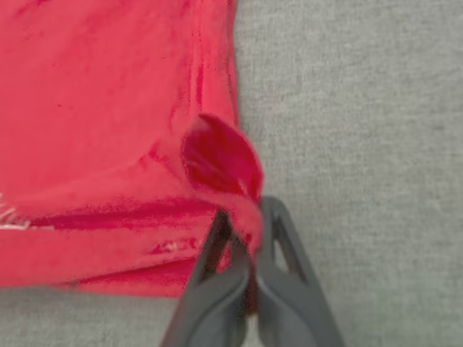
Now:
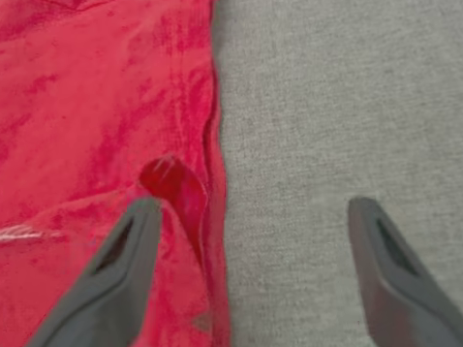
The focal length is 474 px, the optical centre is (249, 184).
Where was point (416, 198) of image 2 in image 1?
[456, 312]
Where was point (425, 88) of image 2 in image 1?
out of view
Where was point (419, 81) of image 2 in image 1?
out of view
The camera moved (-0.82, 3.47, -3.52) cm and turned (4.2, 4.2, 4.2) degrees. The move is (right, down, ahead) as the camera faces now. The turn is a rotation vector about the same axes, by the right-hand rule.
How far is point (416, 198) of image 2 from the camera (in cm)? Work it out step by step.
Same point in image 1: (456, 312)
Lens distortion: small
Without the rotation = (456, 312) rotated by (-4.2, -4.2, -4.2) degrees = (430, 331)
Parallax in y = 331 - 198 = 133 px
Pixels from centre = 331 - 184 = 147 px
Depth = (focal length * move down - pixels from centre * move ahead) / parallax = (474 * 3.47 - 147 * (-3.52)) / 133 = (1644.78 - (-517.44)) / 133 = 2162.22 / 133 = 16.3 cm
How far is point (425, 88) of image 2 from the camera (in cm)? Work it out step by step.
Same point in image 1: out of view, so can't triangulate
Depth: about 18.4 cm
